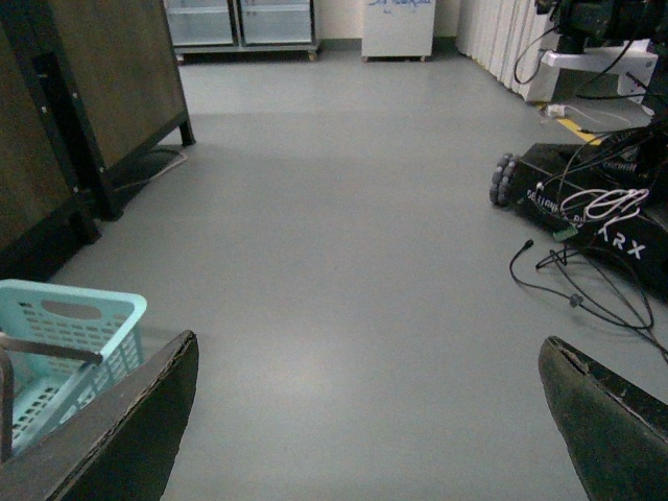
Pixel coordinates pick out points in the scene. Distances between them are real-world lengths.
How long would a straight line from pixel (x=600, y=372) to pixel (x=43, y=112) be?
1220 mm.
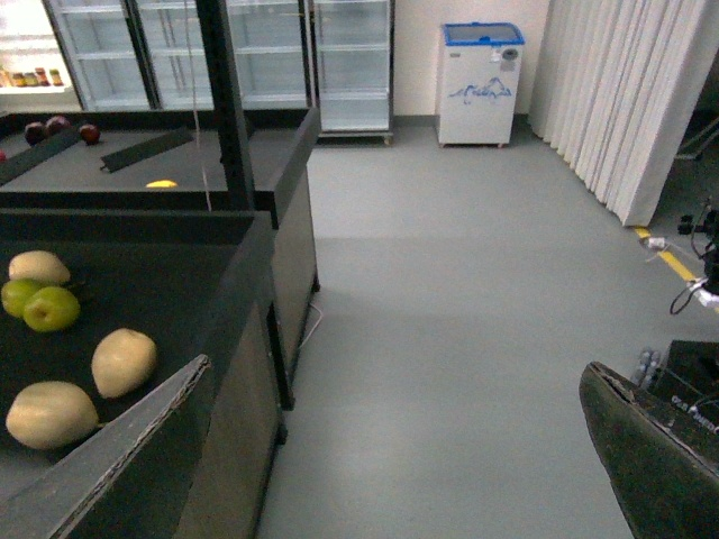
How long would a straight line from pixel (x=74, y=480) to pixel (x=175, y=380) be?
24 mm.
